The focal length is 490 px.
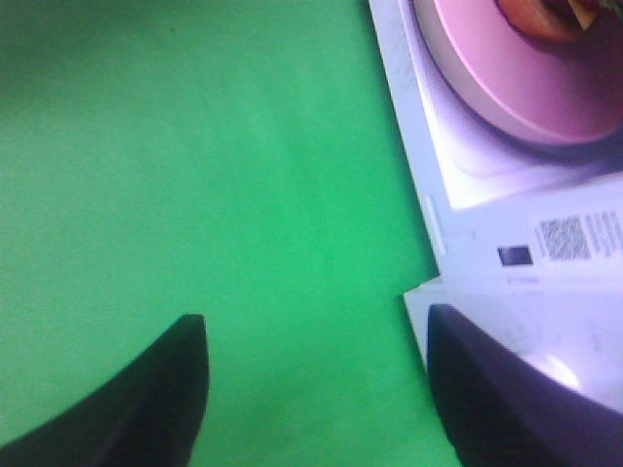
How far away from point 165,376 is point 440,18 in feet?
0.807

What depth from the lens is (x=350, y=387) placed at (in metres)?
0.307

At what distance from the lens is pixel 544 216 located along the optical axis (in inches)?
8.46

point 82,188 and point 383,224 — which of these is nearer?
point 82,188

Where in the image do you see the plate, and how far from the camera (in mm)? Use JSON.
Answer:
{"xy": [507, 83], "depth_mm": 315}

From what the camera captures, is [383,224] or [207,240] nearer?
[207,240]

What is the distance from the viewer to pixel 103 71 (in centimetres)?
25.9

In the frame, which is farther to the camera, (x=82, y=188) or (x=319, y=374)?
(x=319, y=374)

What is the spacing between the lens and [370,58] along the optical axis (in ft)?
1.136

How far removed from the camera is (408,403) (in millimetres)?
326

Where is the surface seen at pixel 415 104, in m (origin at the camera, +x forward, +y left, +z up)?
(0.303, -0.065, 0.080)

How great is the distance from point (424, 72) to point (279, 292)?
0.161m

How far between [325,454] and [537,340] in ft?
0.469

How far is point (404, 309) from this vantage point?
33.6cm

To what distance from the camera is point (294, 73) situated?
0.314 meters

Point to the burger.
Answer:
(551, 15)

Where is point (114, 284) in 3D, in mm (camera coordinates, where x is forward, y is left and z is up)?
(250, 100, -26)

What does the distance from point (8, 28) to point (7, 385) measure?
6.71 inches

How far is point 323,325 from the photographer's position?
30.4cm
